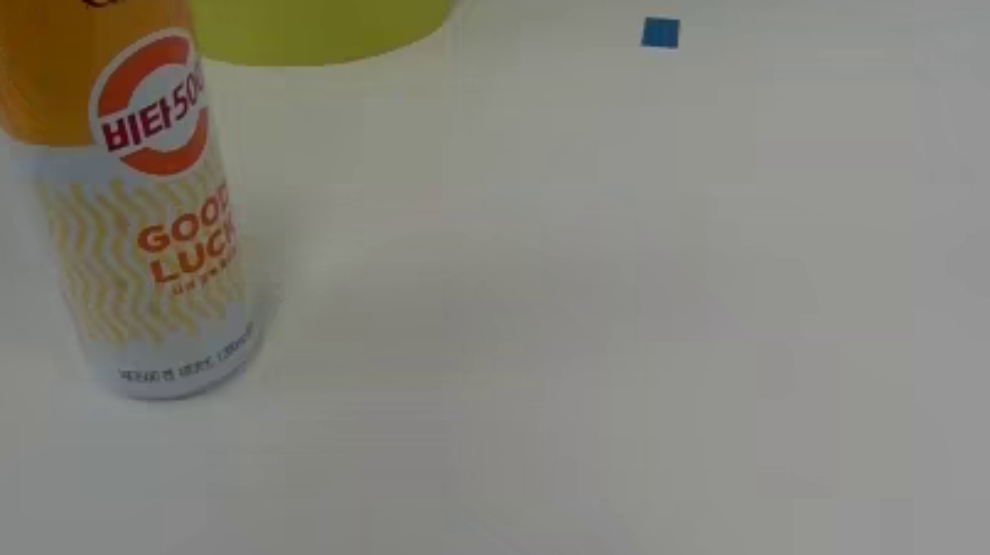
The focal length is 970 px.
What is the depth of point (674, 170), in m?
0.399
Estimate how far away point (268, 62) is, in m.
0.465
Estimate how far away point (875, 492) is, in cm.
26.7
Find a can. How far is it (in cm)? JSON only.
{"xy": [138, 148], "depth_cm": 23.4}
